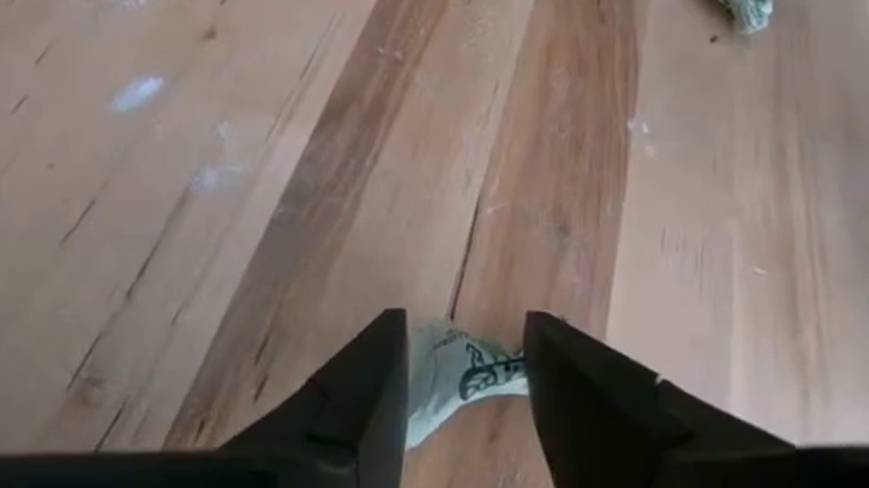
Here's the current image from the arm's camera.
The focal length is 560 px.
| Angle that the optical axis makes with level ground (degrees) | 58 |
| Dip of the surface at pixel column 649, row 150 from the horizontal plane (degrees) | 0 |
